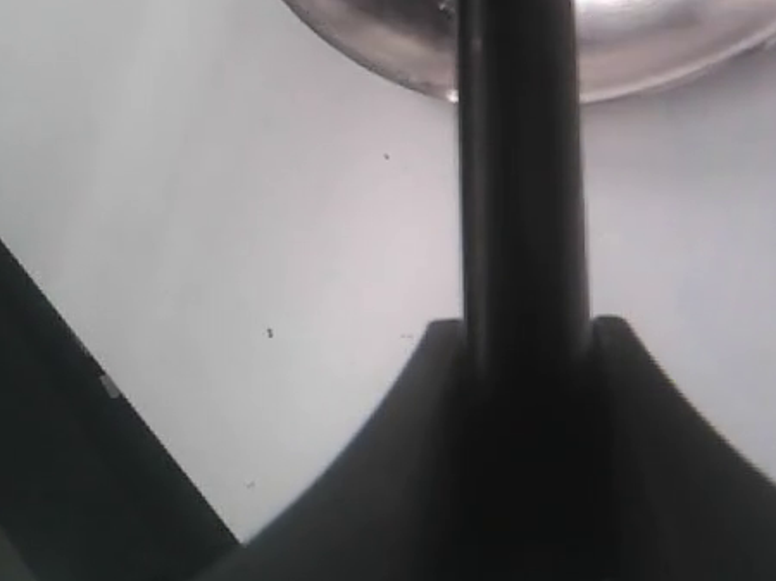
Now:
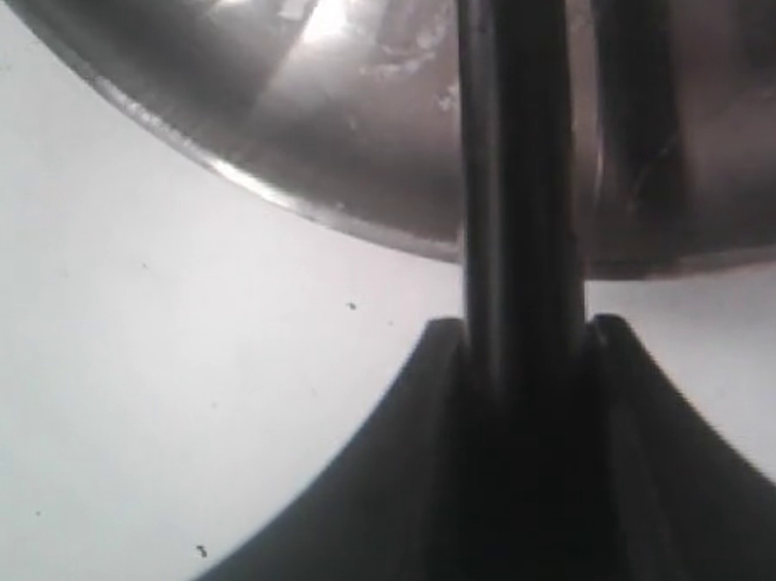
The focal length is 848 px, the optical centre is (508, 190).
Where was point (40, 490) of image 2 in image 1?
[183, 279]
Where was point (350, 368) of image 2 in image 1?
[379, 201]
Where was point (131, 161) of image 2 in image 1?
[282, 54]
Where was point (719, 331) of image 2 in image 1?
[597, 188]
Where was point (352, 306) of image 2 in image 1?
[387, 158]
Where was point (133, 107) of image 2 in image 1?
[283, 4]
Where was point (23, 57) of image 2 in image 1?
out of view
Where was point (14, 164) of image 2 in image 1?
[218, 53]
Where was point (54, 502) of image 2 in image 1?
[189, 288]
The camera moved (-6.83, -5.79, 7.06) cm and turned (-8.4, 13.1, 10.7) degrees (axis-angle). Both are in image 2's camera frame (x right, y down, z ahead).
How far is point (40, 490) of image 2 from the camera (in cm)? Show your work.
In image 1: (183, 279)
Lens distortion: small
Without the rotation = (183, 279) rotated by (8.4, -13.1, -10.7) degrees = (-45, 243)
Shift in y = 243 - 490 = -247 px
Pixels from centre = 243 - 190 = 53 px
Depth = (focal length · move down - pixels from centre · move ahead) / shift = (848 · (-5.79) - 53 · 7.06) / (-247) = (-4909.92 - 374.18) / (-247) = -5284.1 / (-247) = 21.4 cm
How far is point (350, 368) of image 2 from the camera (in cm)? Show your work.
In image 1: (379, 201)
Lens distortion: small
Without the rotation = (379, 201) rotated by (8.4, -13.1, -10.7) degrees = (161, 118)
Shift in y = 118 - 368 = -250 px
Pixels from centre = 118 - 190 = -72 px
Depth = (focal length · move down - pixels from centre · move ahead) / shift = (848 · (-5.79) - (-72) · 7.06) / (-250) = (-4909.92 - (-508.32)) / (-250) = -4401.6 / (-250) = 17.6 cm
